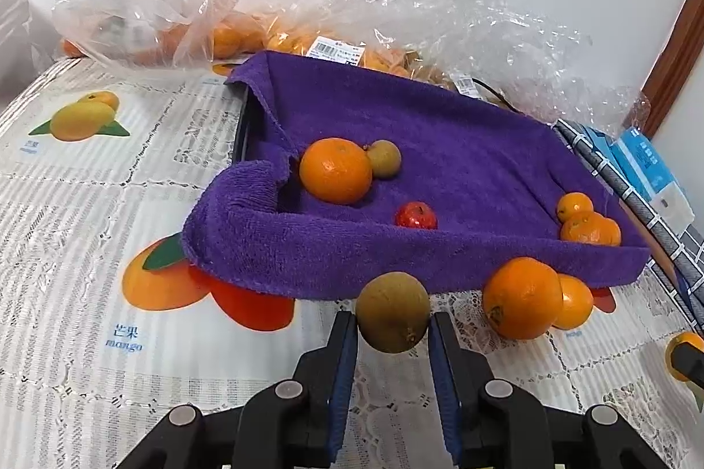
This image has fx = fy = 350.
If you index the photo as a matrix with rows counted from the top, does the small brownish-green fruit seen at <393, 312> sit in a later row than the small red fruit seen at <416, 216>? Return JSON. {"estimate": "yes"}
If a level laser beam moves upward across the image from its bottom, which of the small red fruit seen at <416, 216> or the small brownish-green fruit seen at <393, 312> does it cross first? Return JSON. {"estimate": "the small brownish-green fruit"}
